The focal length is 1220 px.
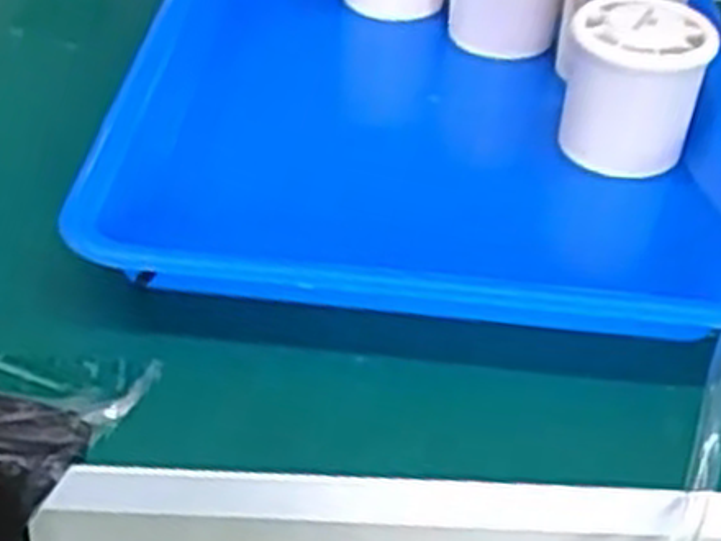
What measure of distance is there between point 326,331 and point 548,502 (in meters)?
0.10

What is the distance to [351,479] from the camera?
1.231ft

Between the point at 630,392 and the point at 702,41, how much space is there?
160 millimetres

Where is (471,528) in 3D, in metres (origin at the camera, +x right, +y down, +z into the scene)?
(0.035, 0.083, 0.388)

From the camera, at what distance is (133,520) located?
38.9 centimetres

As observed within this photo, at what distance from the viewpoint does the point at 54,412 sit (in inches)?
15.39

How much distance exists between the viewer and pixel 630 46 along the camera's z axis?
1.611 ft

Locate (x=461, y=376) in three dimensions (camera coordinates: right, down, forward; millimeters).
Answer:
(34, 37, 418)

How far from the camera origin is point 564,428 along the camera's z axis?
39.5 cm

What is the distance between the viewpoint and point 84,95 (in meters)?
0.60

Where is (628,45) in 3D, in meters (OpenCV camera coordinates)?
(0.106, -0.089, 0.491)

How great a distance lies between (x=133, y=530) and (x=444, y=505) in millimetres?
102

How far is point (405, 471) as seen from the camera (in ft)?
1.23

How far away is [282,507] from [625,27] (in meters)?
0.25

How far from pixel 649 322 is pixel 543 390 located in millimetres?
45

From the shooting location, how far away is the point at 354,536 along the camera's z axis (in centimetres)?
39.1

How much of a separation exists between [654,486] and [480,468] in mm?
54

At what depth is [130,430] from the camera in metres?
0.38
